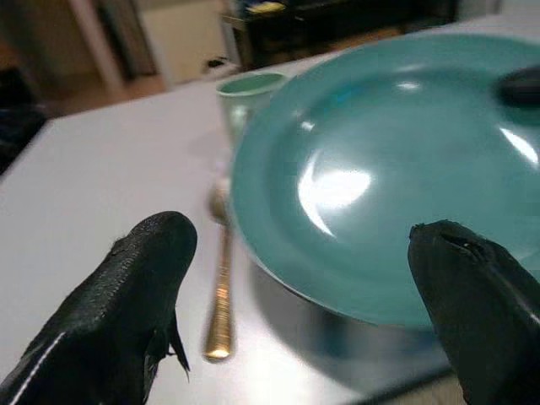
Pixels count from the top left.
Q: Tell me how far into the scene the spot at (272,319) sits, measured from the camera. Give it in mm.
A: 207 millimetres
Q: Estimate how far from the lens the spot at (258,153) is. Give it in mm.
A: 221 millimetres
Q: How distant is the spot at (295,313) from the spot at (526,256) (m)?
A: 0.122 metres
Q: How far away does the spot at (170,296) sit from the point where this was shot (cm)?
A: 8.3 centimetres
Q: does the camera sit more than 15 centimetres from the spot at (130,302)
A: no
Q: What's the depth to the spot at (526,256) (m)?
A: 0.162 metres
